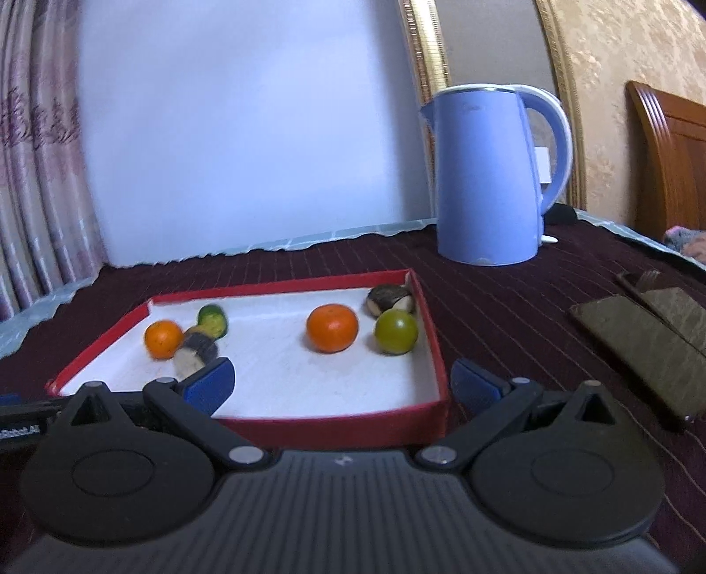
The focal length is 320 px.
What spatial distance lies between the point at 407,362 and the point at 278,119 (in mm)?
779

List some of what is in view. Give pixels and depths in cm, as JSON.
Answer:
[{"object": "blue kettle", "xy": [490, 177], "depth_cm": 35.2}]

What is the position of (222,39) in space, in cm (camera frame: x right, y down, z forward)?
(-34.8, -70.0, 71.8)

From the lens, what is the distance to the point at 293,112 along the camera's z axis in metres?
0.784

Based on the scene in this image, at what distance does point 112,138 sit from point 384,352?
1.182 m

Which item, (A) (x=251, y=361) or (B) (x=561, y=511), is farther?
(A) (x=251, y=361)

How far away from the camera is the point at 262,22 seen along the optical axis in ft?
2.265

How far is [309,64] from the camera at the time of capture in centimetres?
72.8

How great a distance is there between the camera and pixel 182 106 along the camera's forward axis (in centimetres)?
80.8

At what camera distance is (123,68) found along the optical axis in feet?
2.511

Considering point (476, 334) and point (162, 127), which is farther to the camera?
point (162, 127)

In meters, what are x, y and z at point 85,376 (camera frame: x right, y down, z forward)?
(-0.246, 0.092, 0.234)

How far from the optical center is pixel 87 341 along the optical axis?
1.117ft

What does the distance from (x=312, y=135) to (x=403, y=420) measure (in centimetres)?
80.2

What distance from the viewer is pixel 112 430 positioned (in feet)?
0.177

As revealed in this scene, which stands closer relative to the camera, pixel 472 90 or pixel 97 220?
pixel 472 90

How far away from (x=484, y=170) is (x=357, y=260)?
21.5 centimetres

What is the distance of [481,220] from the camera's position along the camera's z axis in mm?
371
